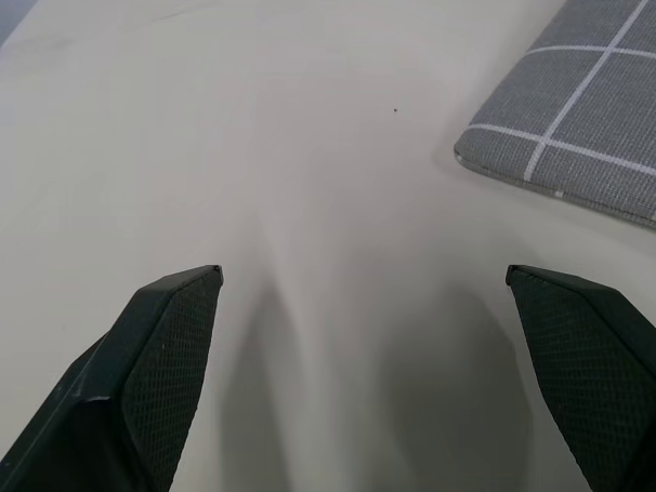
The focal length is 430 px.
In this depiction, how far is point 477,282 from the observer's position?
111 millimetres

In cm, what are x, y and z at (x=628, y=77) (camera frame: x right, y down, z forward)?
(8.9, -5.0, 12.7)

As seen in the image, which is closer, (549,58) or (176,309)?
(176,309)

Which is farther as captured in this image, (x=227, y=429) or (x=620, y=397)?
(x=227, y=429)

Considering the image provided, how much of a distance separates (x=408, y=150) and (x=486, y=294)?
0.200 feet

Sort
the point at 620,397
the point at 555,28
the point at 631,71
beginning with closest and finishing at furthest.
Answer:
the point at 620,397 < the point at 631,71 < the point at 555,28

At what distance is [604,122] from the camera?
0.391 feet

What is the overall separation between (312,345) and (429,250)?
42mm

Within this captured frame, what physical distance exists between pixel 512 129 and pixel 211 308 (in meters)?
0.100

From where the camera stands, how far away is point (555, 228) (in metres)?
0.116

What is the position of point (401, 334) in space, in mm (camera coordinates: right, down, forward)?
(19, 23, 109)

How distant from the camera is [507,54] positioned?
0.169 m

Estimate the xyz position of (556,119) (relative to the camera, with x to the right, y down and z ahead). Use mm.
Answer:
(67, -37, 124)

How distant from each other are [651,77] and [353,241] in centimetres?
9.9

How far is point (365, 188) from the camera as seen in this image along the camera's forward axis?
14.2 centimetres

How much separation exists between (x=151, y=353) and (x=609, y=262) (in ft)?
0.352

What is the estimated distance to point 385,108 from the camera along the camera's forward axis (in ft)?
0.542

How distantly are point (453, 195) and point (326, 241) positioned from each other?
1.63 inches

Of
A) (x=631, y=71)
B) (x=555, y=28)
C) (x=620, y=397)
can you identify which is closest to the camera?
(x=620, y=397)

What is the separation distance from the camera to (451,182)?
0.135m

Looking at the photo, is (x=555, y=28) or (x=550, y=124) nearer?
(x=550, y=124)

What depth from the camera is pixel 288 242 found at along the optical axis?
0.136 meters

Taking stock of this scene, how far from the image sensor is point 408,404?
100 millimetres
